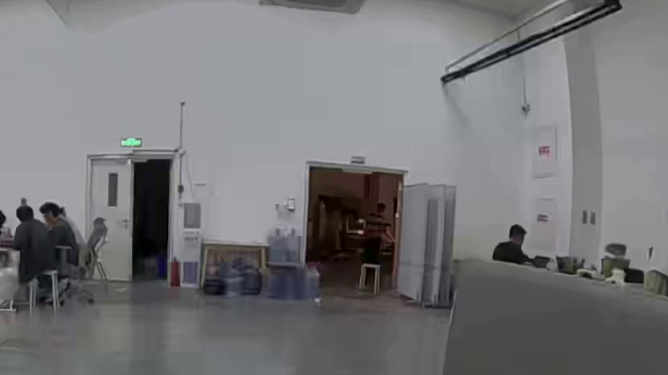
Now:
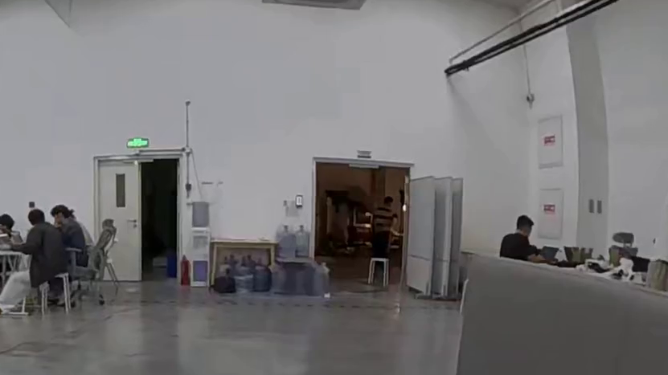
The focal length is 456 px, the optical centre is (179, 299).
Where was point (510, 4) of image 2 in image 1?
[508, 13]
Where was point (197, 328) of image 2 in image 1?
[186, 329]
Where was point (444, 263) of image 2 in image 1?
[435, 271]
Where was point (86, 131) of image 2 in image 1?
[80, 129]
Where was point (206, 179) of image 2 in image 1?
[199, 181]
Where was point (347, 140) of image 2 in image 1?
[340, 145]
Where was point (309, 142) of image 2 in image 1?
[302, 146]
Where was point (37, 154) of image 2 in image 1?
[30, 151]
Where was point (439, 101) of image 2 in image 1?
[434, 109]
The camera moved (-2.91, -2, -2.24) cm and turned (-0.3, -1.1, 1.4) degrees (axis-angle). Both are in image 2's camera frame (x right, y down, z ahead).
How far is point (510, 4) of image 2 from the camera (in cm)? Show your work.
Match in image 1: (508, 13)
Lens distortion: too large to triangulate
Depth by eye ≈ 551.9 cm
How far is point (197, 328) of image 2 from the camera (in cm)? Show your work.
Match in image 1: (186, 329)
Lens distortion: small
Without the rotation = (186, 329) rotated by (0.3, 1.1, -1.4) degrees = (195, 326)
Shift in x = 195 − 197 = -2 px, too small to triangulate
Depth by eye ≈ 469.9 cm
